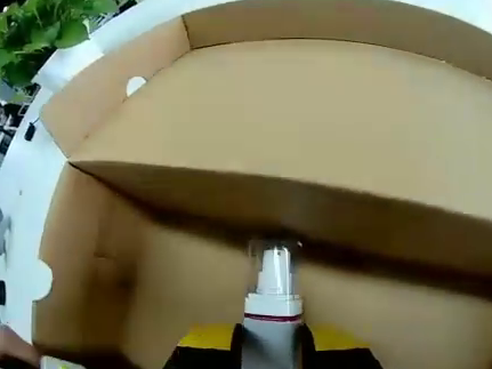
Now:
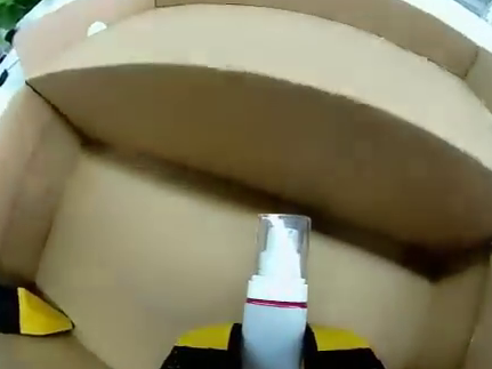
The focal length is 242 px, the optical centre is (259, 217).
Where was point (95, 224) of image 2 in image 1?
[182, 295]
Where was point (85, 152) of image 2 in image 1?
[150, 218]
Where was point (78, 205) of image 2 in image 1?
[156, 275]
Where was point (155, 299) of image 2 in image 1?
hidden
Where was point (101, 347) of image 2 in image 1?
out of view
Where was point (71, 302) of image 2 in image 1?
out of view
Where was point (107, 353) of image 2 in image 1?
out of view
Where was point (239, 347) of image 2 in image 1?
on the gripper
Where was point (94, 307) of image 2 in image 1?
out of view
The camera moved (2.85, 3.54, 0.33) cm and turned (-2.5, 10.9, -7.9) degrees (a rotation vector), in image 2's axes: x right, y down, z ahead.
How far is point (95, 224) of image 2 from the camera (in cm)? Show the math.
Same point in image 1: (182, 295)
Lens distortion: too large to triangulate
Depth ≈ 15.1 cm
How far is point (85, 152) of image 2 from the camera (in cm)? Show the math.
Same point in image 1: (150, 218)
Lens distortion: too large to triangulate
Depth ≈ 16.7 cm
